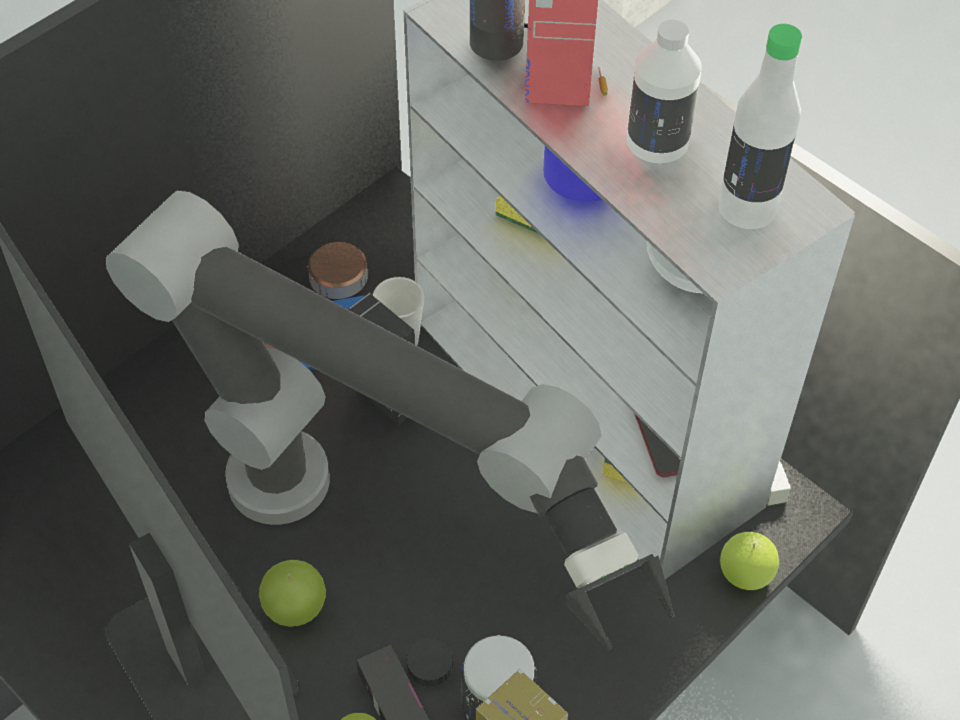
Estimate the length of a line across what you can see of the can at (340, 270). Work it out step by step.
Physical span ≈ 8.3 cm
Edges: (308, 270), (366, 270)
Apparent span = 366 − 308 = 58 px
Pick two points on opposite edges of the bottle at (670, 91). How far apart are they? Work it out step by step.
Physical span ≈ 6.4 cm
Edges: (632, 87), (696, 95)
Apparent span = √((696 − 632)² + (95 − 87)²) = 64 px
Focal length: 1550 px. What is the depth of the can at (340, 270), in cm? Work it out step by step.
Distance from the camera = focal length × physical span / apparent span = 1550 × 8.3 / 58 = 221.8 cm
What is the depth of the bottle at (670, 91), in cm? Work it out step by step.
Distance from the camera = focal length × physical span / apparent span = 1550 × 6.4 / 64 = 155.0 cm
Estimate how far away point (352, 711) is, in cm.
186.8
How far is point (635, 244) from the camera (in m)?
1.733
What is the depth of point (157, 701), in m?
1.864
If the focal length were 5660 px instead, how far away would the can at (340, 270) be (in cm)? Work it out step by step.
Distance from the camera = focal length × physical span / apparent span = 5660 × 8.3 / 58 = 810.0 cm
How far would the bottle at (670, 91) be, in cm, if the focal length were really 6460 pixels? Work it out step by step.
Distance from the camera = focal length × physical span / apparent span = 6460 × 6.4 / 64 = 646.0 cm
